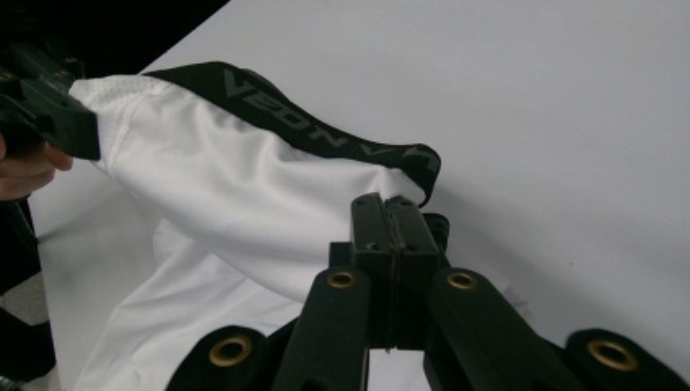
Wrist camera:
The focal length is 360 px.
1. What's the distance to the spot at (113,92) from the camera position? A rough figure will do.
around 0.14 m
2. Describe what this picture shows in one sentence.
Two black grippers, one of them held by a hand at the left, are at a white garment with a black lettered band, over a plain white surface.
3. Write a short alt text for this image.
Grippers handling a white garment with a black band
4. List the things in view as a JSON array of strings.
["white garment", "black band with grey lettering", "black gripper in the foreground", "second black gripper at the left", "part of a hand", "white surface"]
